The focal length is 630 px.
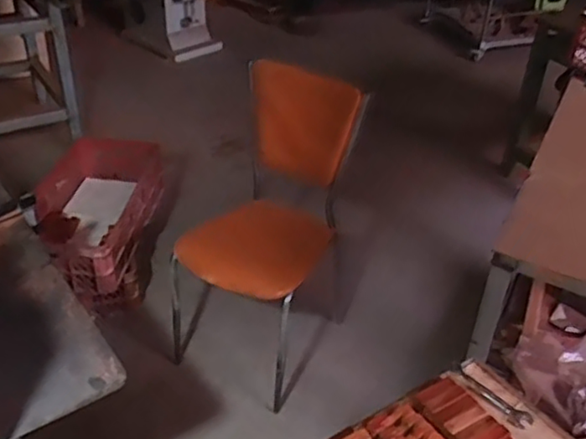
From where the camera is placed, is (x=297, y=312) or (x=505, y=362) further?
(x=297, y=312)

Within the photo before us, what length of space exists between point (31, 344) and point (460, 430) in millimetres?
833

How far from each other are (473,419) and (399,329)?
1.242 metres

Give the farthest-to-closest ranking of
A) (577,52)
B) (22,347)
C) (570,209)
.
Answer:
1. (577,52)
2. (570,209)
3. (22,347)

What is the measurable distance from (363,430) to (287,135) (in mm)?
1024

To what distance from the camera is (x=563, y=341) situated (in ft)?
5.928

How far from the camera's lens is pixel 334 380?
6.529ft

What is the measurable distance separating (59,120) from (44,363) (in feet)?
5.661

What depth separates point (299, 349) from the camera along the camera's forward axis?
196.4cm

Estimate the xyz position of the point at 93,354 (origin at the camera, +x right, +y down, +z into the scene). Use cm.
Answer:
(-35.1, 23.8, 111.0)

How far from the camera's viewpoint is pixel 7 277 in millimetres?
1283

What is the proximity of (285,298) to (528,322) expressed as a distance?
84.3cm

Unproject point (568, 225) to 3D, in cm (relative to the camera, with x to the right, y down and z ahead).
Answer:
(70.4, 1.6, 158.7)

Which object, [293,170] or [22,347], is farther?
[293,170]

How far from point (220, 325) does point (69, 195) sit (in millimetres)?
721

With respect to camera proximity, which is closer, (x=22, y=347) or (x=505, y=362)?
(x=22, y=347)

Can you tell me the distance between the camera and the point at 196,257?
5.182ft

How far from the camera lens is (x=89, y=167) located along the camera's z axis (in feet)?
7.488

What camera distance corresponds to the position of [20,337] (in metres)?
1.245

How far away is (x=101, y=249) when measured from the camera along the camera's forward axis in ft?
5.990

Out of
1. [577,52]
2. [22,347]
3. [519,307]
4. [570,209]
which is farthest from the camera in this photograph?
[577,52]

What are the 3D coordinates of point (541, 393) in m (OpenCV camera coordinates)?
(0.654, 0.457, 1.636)

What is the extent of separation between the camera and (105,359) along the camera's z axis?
1.102m
